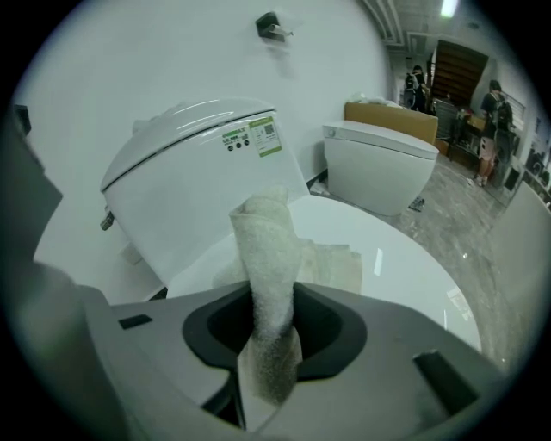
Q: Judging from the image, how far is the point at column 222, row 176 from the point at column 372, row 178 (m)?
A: approximately 0.808 metres
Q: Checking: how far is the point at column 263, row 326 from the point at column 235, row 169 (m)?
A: approximately 0.247 metres
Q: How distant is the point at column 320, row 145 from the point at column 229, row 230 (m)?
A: approximately 0.997 metres
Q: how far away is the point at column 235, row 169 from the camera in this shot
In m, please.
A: approximately 0.240 metres
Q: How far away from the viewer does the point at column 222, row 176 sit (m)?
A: approximately 0.231 metres
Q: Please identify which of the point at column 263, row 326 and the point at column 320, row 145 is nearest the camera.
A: the point at column 263, row 326
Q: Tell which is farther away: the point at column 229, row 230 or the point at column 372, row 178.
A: the point at column 372, row 178
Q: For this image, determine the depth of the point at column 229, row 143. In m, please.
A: approximately 0.215 metres
